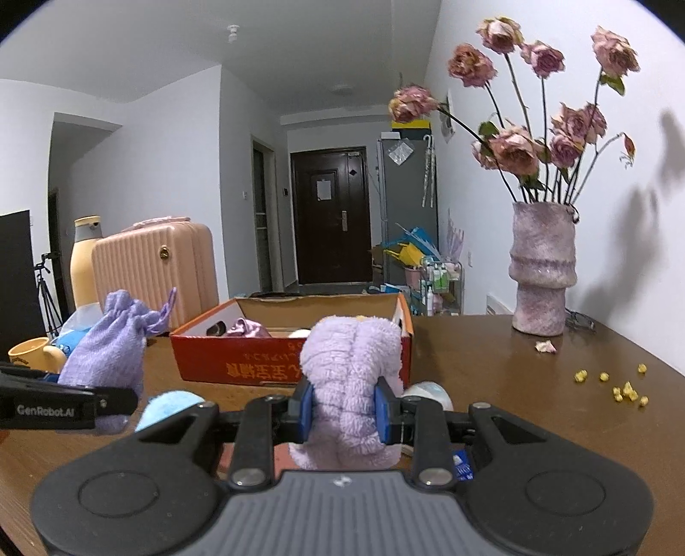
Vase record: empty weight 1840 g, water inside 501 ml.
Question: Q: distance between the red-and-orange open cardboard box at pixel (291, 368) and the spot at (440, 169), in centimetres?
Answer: Around 261.8 cm

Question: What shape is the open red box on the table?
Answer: It is a shallow rectangular box.

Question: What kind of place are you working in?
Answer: You are in a white-walled room that looks like part of a home, with a dark door at the far end.

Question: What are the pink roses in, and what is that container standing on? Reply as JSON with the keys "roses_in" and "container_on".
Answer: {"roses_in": "a vase", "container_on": "a table"}

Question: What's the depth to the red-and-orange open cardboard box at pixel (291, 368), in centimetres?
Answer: Around 38.3 cm

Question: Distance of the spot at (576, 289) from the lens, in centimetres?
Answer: Around 65.4 cm

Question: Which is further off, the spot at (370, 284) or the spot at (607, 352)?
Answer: The spot at (370, 284)

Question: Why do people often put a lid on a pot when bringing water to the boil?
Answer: A lid keeps the heat in, so the water boils sooner.

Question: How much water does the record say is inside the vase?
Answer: 501 ml

